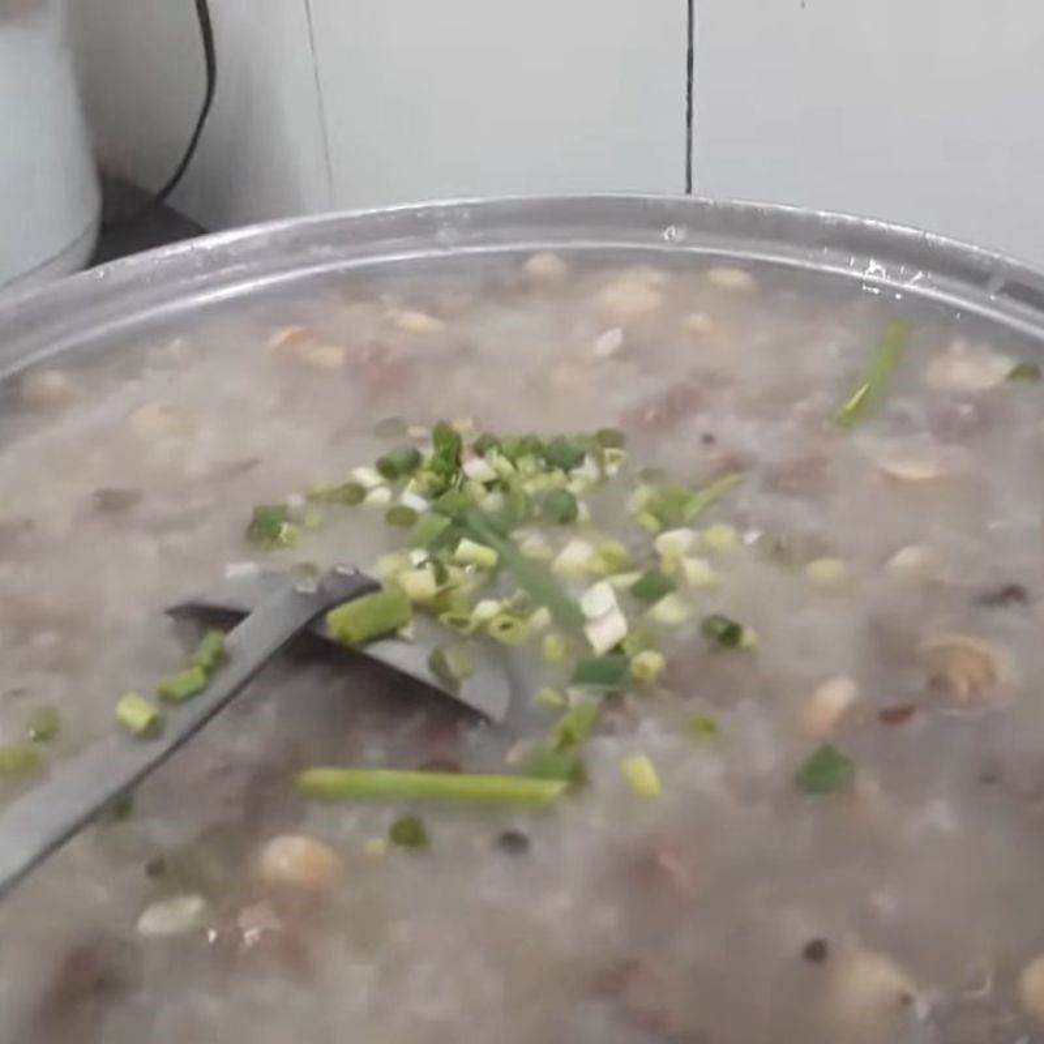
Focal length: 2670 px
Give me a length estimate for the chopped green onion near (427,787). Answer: about 2.5 inches
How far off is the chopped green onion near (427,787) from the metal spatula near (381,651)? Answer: about 1.7 inches
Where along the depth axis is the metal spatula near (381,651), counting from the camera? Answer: about 26.6 inches
